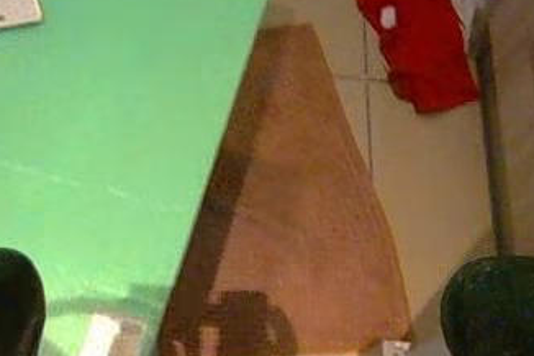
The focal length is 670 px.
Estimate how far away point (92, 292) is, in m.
0.276
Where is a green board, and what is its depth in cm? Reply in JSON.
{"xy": [61, 148], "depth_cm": 30.0}
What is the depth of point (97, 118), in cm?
30.9
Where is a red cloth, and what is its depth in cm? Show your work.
Position in the image: (425, 56)
Edges: (381, 47), (457, 21)
Apparent size = sqrt((457 - 381)^2 + (47 - 21)^2) = 80 px
Real size: about 10.9 cm
Depth = focal length * real size / apparent size = 670 * 10.9 / 80 = 91.3 cm
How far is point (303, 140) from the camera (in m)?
0.906
